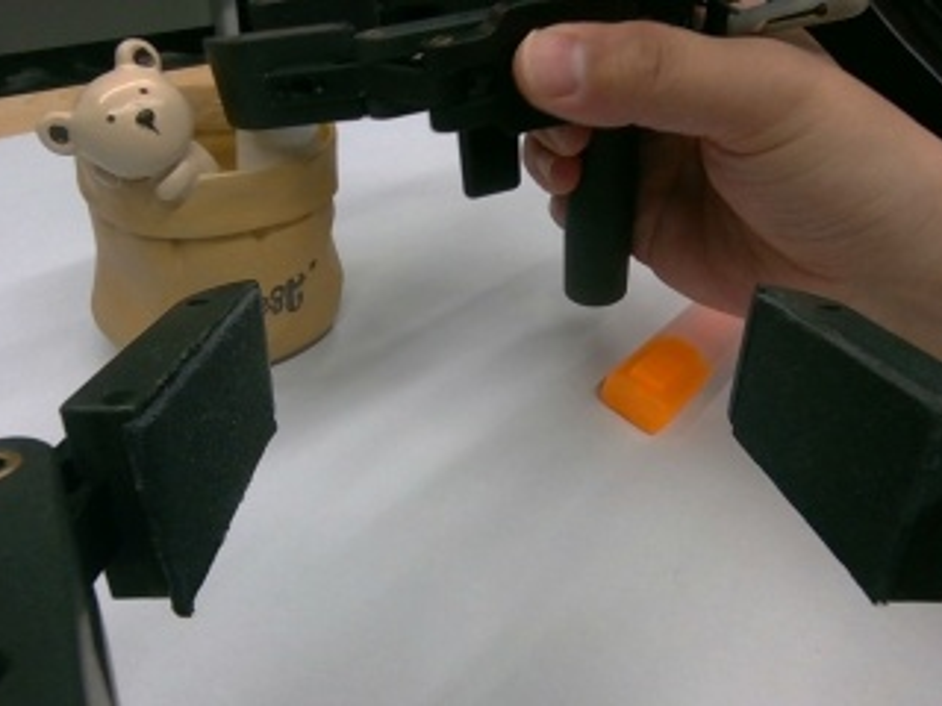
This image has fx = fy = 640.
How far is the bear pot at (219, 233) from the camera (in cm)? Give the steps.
Actual span ≈ 7.0 cm
Edge pixels: (86, 205), (333, 197)
Span in pixels = √((333 - 86)² + (205 - 197)²) = 247 px
Distance from the camera = focal length · actual span / span in pixels = 640 · 7.0 / 247 = 18.1 cm
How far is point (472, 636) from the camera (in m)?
0.167
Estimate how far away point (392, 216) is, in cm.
31.6
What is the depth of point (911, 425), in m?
0.073
